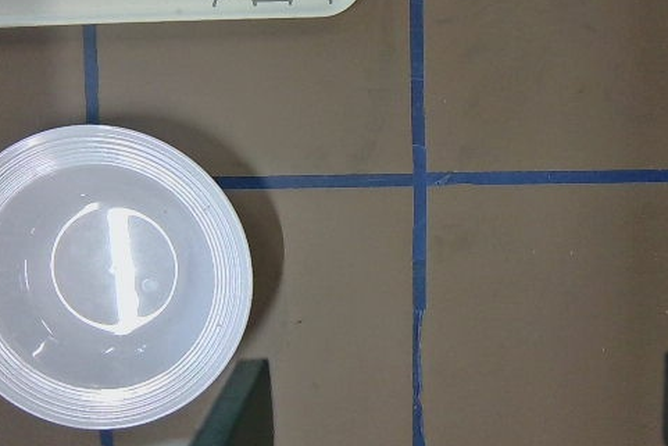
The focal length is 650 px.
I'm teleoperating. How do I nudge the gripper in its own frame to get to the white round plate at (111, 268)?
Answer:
9.5 inches left, then 3.0 inches down, then 12.6 inches forward
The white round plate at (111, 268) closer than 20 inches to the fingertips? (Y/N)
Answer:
Y
